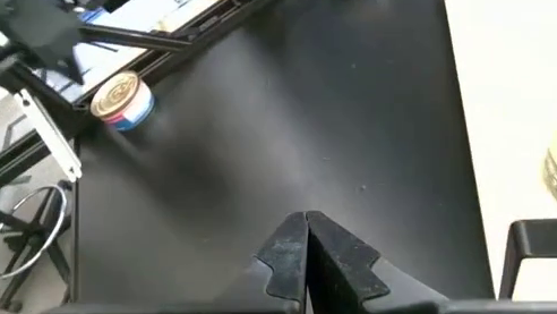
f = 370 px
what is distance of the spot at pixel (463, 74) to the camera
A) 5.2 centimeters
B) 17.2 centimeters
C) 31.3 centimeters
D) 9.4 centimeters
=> C
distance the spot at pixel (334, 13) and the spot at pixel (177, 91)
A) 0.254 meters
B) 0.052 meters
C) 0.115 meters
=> A
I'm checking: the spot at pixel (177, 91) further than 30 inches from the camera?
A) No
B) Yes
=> A
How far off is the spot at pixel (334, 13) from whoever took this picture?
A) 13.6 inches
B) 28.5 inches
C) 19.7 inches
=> C
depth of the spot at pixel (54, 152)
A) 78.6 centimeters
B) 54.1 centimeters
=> B
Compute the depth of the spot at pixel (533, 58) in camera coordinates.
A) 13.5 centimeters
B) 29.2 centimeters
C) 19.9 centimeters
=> B
